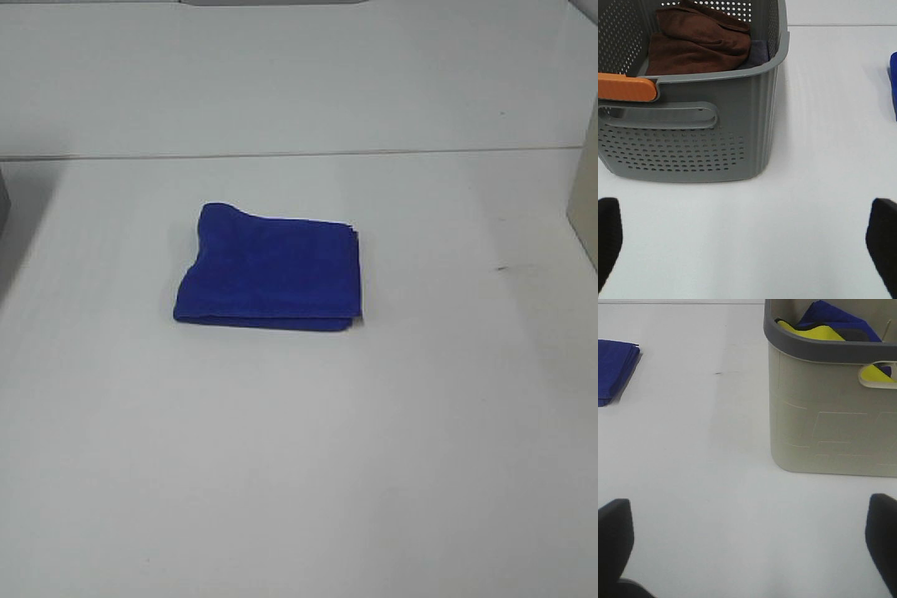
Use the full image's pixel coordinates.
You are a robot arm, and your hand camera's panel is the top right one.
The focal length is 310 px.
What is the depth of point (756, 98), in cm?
29.1
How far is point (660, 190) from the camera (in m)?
0.42
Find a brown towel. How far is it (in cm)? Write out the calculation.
Location: (699, 41)
Endpoints: (651, 37), (750, 37)
Size in pixels = 750 - 651 = 99 px
True size ≈ 18.5 cm
Distance = focal length × true size / size in pixels = 310 × 18.5 / 99 = 57.9 cm
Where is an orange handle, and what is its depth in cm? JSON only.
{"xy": [599, 85], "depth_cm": 27.2}
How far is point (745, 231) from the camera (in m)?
0.38
